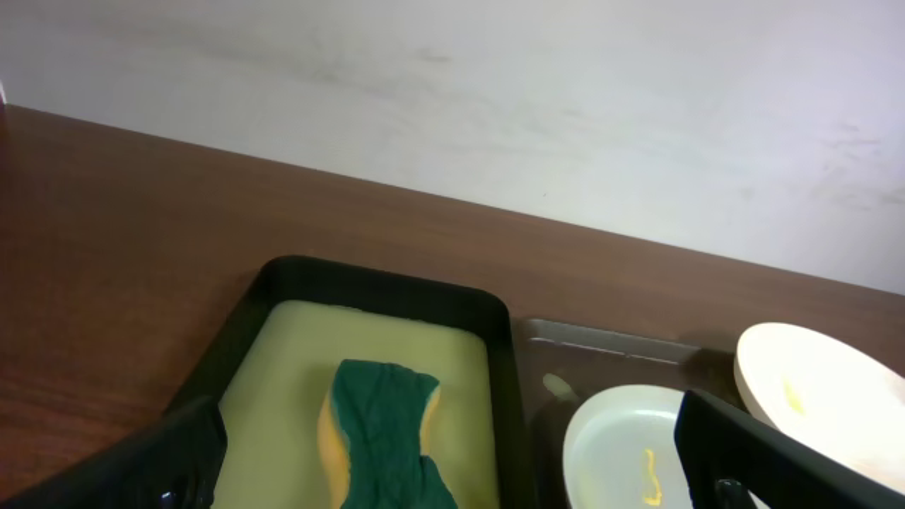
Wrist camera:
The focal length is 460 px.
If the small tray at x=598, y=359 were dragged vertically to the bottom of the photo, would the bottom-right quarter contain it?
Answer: Yes
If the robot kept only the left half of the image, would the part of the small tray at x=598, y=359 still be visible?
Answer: No
